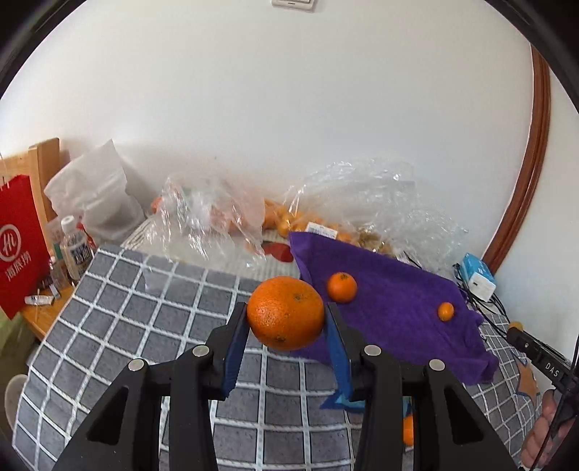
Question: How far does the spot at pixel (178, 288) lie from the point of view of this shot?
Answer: about 24.5 centimeters

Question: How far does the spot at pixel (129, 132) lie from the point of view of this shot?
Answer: about 39.1 centimeters

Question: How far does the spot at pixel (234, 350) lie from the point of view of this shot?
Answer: about 8.0 centimeters

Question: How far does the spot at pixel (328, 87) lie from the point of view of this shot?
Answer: about 35.5 centimeters

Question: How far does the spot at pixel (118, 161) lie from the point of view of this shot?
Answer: about 32.8 centimeters

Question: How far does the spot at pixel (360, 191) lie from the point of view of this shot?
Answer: about 42.0 centimeters

